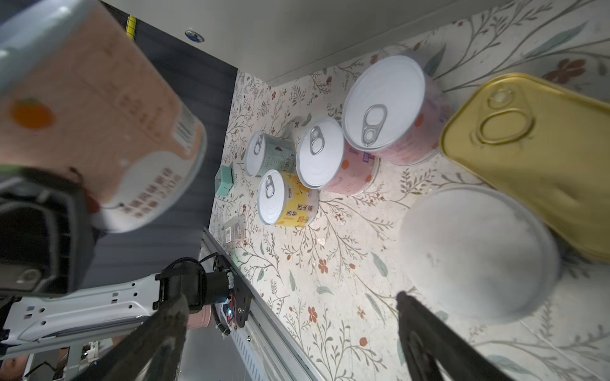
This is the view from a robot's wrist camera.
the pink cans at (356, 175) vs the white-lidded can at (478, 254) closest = the white-lidded can
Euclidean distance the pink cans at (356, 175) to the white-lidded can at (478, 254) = 12.9 cm
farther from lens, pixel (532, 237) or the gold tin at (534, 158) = the gold tin at (534, 158)
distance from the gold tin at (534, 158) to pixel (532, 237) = 4.7 cm
